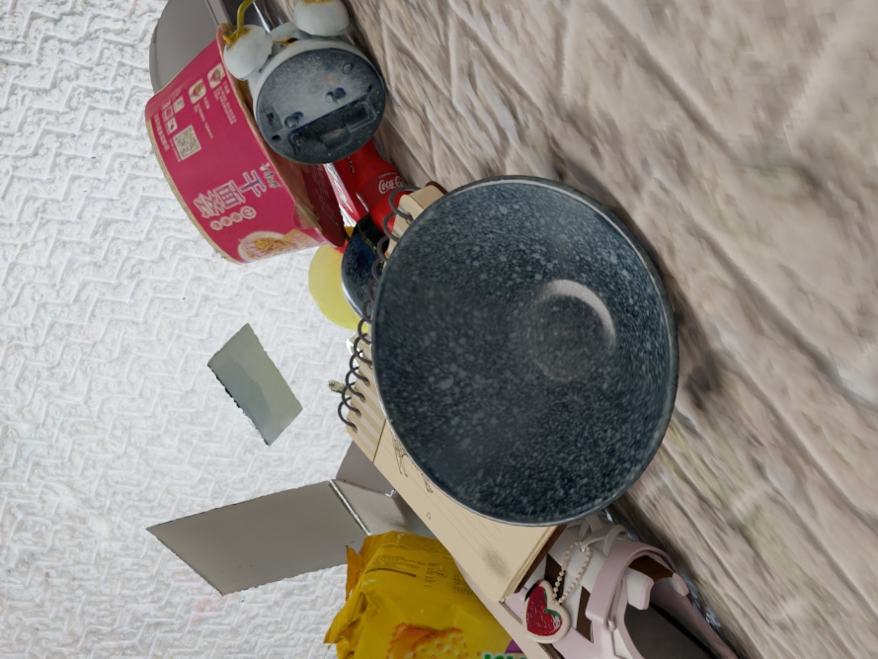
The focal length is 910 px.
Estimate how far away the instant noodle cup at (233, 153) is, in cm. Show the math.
Opposite edges: (197, 55), (340, 247)
Actual size ≈ 17.5 cm
Size in pixels = √((340 - 197)² + (247 - 55)²) = 239 px
Depth = focal length · actual size / size in pixels = 910 · 17.5 / 239 = 66.6 cm
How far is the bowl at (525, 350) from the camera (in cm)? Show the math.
Opposite edges: (523, 175), (523, 526)
Actual size ≈ 14.4 cm
Size in pixels = 526 - 175 = 351 px
Depth = focal length · actual size / size in pixels = 910 · 14.4 / 351 = 37.3 cm
